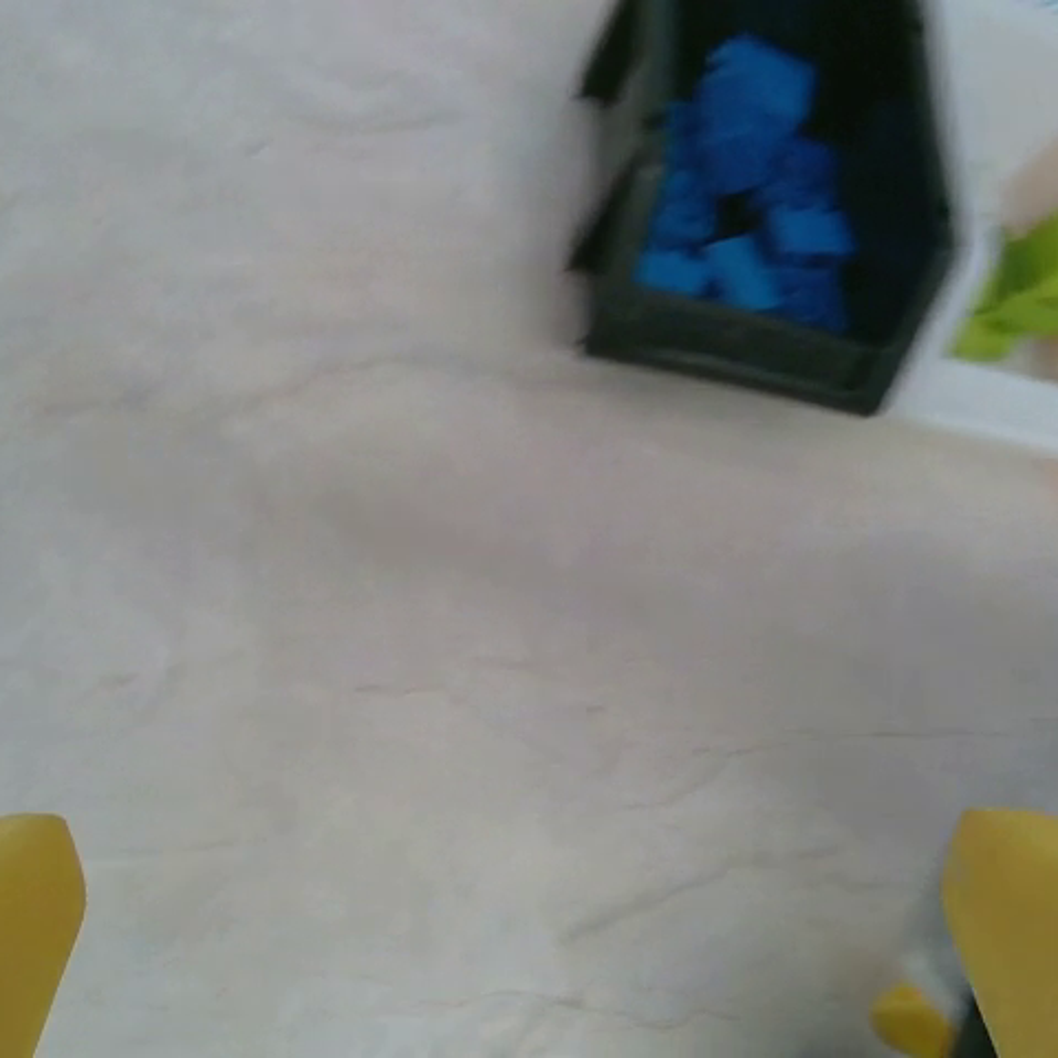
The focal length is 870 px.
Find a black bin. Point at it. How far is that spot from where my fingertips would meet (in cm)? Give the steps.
Where the fingertips would meet: at (510, 859), depth: about 9.3 cm
Black bin: at (865, 45), depth: about 35.3 cm
Ahead = object depth - fingertip depth = 35.3 - 9.3 = 26.0 cm
Right of the fingertips: about 14.8 cm
Down from the fingertips: about -23.6 cm
Distance = sqrt(ahead^2 + right^2 + down^2) = sqrt(26.0^2 + 14.8^2 + (-23.6)^2) = 38.1 cm
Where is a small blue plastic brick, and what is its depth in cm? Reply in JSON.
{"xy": [743, 281], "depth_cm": 32.3}
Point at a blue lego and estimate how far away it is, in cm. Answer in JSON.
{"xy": [807, 236], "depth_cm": 33.9}
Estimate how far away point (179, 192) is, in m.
0.309
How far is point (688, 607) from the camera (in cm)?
31.1
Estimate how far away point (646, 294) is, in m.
0.294
